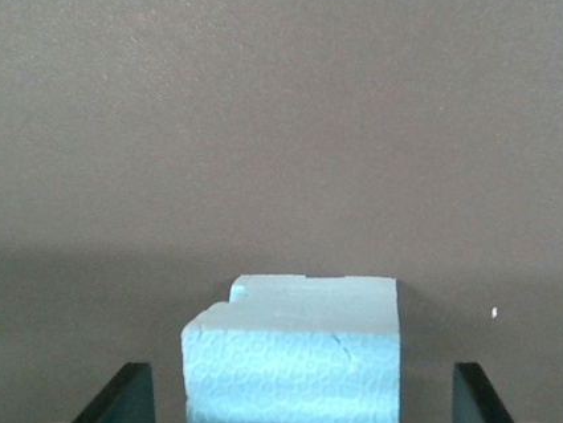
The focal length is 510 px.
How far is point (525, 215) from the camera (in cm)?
18.9
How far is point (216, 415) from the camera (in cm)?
13.3
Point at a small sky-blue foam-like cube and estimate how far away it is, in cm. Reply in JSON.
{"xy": [293, 390], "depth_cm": 13.1}
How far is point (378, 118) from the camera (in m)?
0.19
